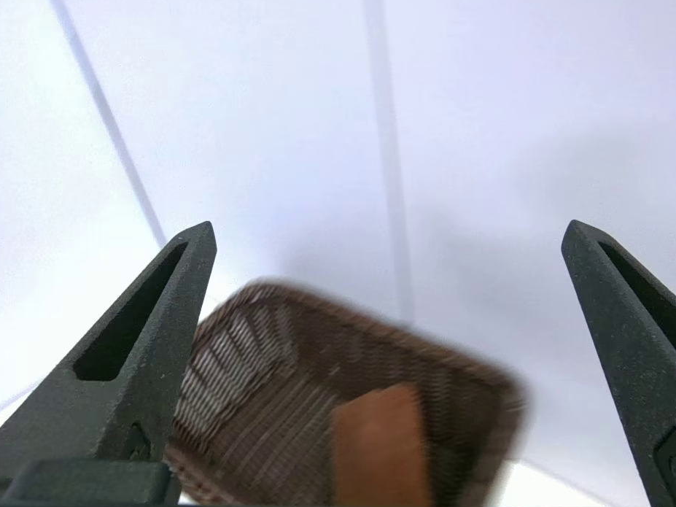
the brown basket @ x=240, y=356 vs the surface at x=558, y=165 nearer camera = the surface at x=558, y=165
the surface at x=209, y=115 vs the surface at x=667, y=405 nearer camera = the surface at x=667, y=405
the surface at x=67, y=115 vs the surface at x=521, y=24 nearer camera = the surface at x=521, y=24
